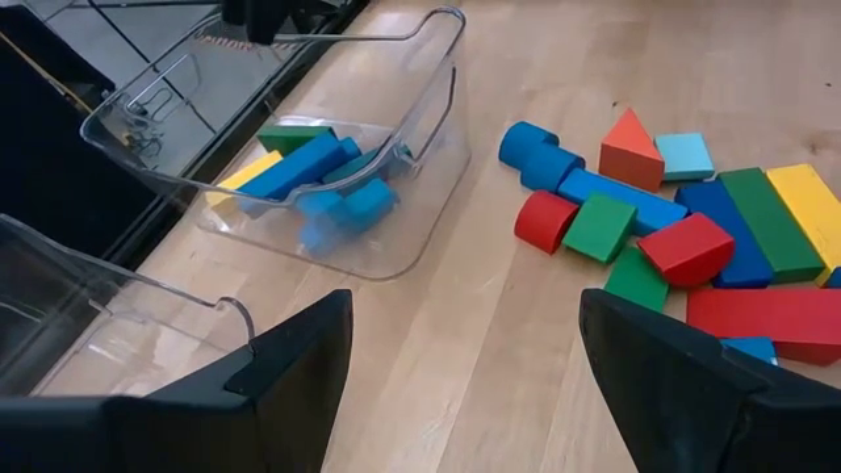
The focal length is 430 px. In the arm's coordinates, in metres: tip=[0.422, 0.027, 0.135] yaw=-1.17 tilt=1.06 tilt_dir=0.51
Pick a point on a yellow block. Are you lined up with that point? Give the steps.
Yellow block: pixel (812, 204)
Spot straight below the gripper: (496, 449)
Offset right in the image ≈ 0.189 m
Offset up in the image ≈ 0.111 m
Image right, in the arm's axes = (cos(yaw), sin(yaw)) = (cos(-1.17), sin(-1.17)) = (0.390, -0.921)
Image up, in the arm's axes = (-sin(yaw), cos(yaw)) = (0.921, 0.390)
Move = offset right × image right + offset up × image up = 0.189 × (0.390, -0.921) + 0.111 × (0.921, 0.390) = (0.176, -0.131) m
Target = tip + move = (0.422, 0.027) + (0.176, -0.131) = (0.598, -0.104) m
Length of the move = √(0.176² + (-0.131)²) = 0.219 m
Lined up (within 0.02 m)? 0.219 ≥ 0.02, so no
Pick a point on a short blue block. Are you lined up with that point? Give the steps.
Short blue block: pixel (549, 162)
Spot straight below the gripper: (496, 449)
Offset right in the image ≈ 0.058 m
Offset up in the image ≈ 0.174 m
Image right, in the arm's axes = (cos(yaw), sin(yaw)) = (cos(-1.17), sin(-1.17)) = (0.390, -0.921)
Image up, in the arm's axes = (-sin(yaw), cos(yaw)) = (0.921, 0.390)
Move = offset right × image right + offset up × image up = 0.058 × (0.390, -0.921) + 0.174 × (0.921, 0.390) = (0.183, 0.014) m
Target = tip + move = (0.422, 0.027) + (0.183, 0.014) = (0.605, 0.041) m
Length of the move = √(0.183² + 0.014²) = 0.184 m
Lined up (within 0.02 m)? 0.184 ≥ 0.02, so no
